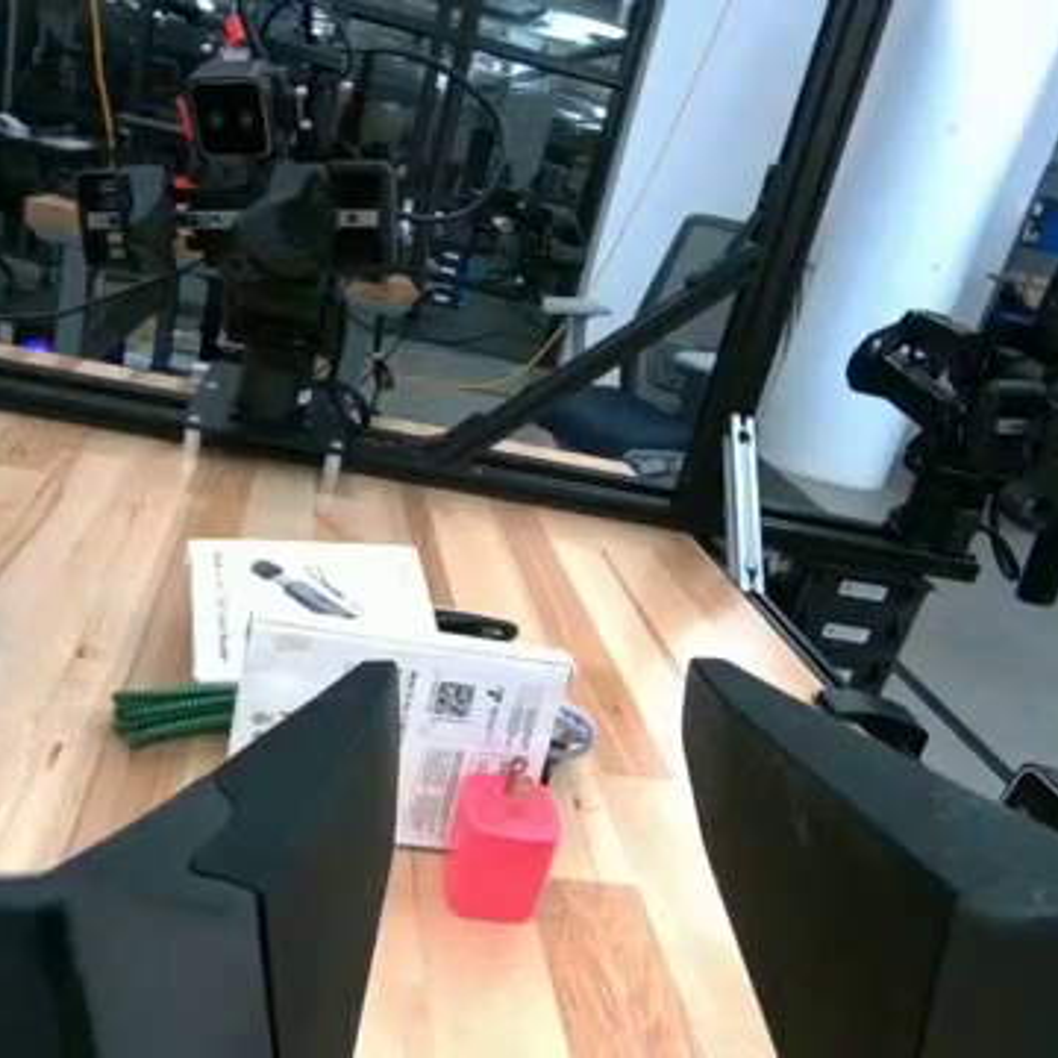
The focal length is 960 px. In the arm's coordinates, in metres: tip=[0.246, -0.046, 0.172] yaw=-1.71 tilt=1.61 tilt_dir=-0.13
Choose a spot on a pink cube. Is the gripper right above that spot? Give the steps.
Pink cube: at (504, 839)
Going straight down, the gripper lands: below the image
Gap right in the image ≈ 0.035 m
Gap up in the image ≈ 0.175 m
Image right, in the arm's axes = (cos(yaw), sin(yaw)) = (cos(-1.71), sin(-1.71)) = (-0.139, -0.990)
Image up, in the arm's axes = (-sin(yaw), cos(yaw)) = (0.990, -0.139)
Move = gap right × image right + gap up × image up = 0.035 × (-0.139, -0.990) + 0.175 × (0.990, -0.139) = (0.168, -0.059) m
Target = tip + move = (0.246, -0.046) + (0.168, -0.059) = (0.414, -0.105) m
Distance to move = √(0.168² + (-0.059)²) = 0.178 m
Lined up (within 0.02 m)? 0.178 ≥ 0.02, so no
